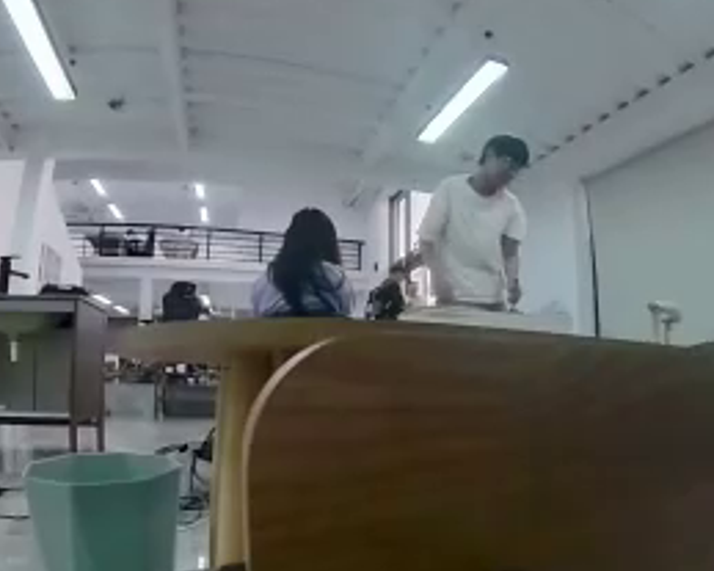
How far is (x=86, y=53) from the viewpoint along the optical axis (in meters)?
2.946

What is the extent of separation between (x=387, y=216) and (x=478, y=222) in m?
4.703

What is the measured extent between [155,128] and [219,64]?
122.6cm

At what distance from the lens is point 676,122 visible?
123.04 inches

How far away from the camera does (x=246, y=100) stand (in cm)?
382.1

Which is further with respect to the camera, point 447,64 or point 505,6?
point 447,64

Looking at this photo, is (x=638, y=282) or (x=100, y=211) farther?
(x=100, y=211)

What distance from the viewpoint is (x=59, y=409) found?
166.0 cm

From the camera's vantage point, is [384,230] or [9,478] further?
[384,230]

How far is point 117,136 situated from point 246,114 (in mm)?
1357

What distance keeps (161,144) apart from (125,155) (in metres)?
0.380

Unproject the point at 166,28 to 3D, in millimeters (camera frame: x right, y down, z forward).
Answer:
(-1299, -1820, 2651)

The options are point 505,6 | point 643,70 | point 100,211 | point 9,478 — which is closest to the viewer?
point 9,478

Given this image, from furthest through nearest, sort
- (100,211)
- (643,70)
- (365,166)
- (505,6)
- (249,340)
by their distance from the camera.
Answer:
1. (100,211)
2. (365,166)
3. (643,70)
4. (505,6)
5. (249,340)

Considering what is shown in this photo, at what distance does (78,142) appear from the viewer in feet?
12.639

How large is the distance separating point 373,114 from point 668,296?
321.7 centimetres

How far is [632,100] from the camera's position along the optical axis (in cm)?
345.3

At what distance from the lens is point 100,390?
6.246 feet

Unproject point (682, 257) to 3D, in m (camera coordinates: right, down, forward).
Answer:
(2.818, -0.352, 3.123)

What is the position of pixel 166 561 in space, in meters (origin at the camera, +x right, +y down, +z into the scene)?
(-0.274, 0.374, 0.472)

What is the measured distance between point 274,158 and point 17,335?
11.102ft

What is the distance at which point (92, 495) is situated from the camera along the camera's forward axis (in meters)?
0.409

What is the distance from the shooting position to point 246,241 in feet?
20.917
